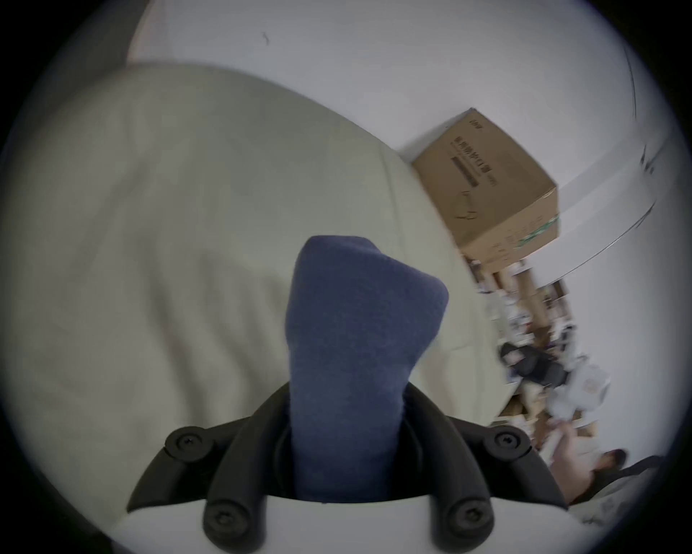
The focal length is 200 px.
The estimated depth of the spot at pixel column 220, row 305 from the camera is 185 millimeters.
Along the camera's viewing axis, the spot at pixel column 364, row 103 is 683 millimeters out.
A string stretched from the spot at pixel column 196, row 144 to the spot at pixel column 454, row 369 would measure 645 millimeters.
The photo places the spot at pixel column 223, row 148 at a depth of 275 millimeters.
